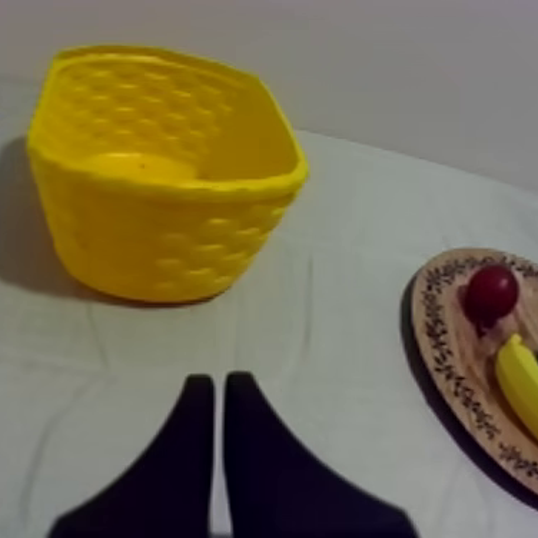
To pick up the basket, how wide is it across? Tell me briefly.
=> About 17 cm.
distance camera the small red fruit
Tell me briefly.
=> 45 cm from the camera.
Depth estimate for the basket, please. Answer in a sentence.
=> It's roughly 54 cm from the lens.
